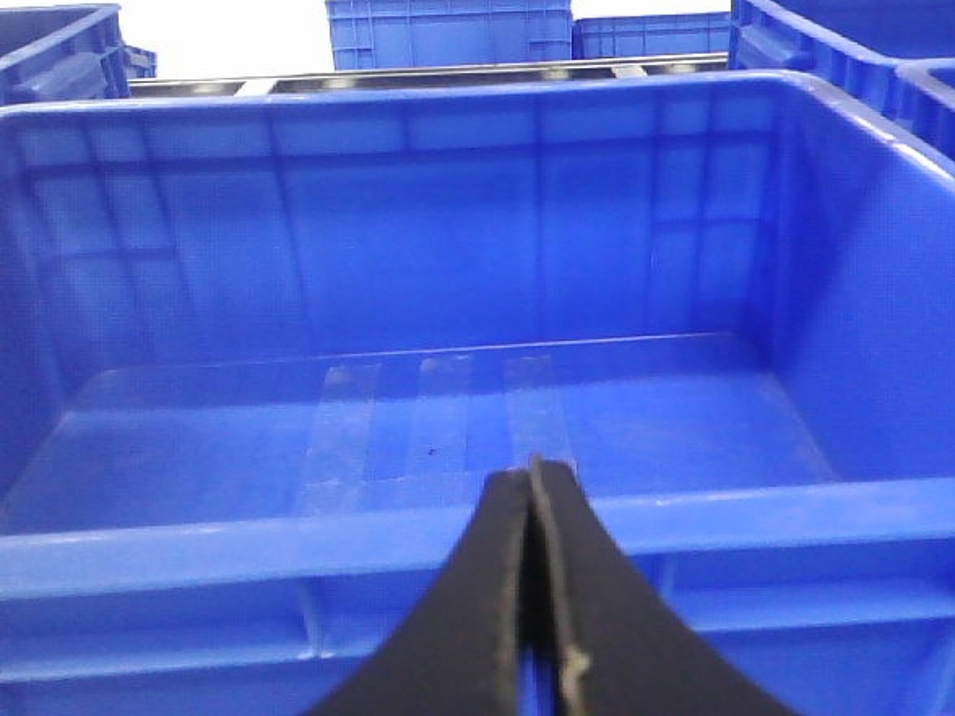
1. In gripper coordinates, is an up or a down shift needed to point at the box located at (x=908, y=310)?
Down.
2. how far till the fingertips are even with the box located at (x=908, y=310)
19.3 cm.
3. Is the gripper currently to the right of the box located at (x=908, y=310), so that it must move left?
No.
